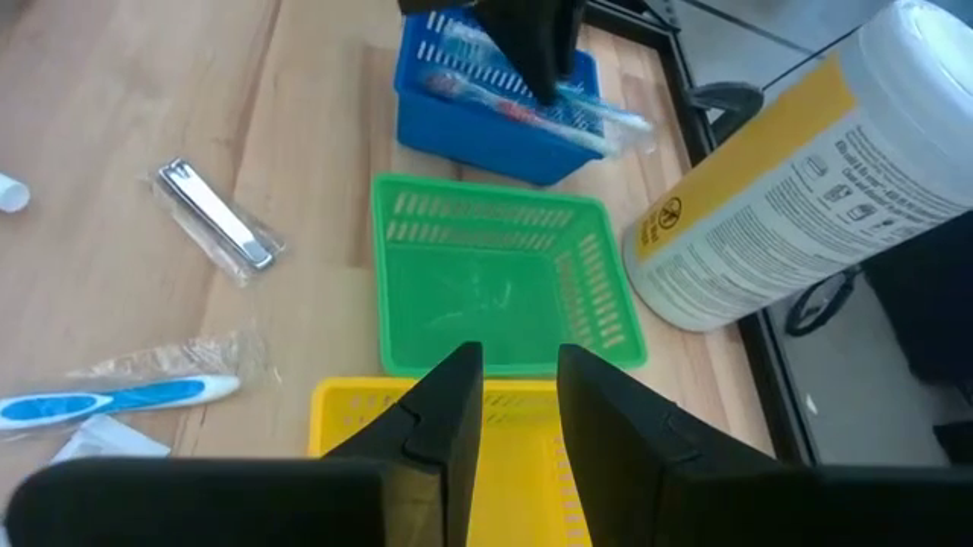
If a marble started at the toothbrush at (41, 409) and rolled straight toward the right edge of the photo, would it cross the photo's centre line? yes
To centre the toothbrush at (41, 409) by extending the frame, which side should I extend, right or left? left
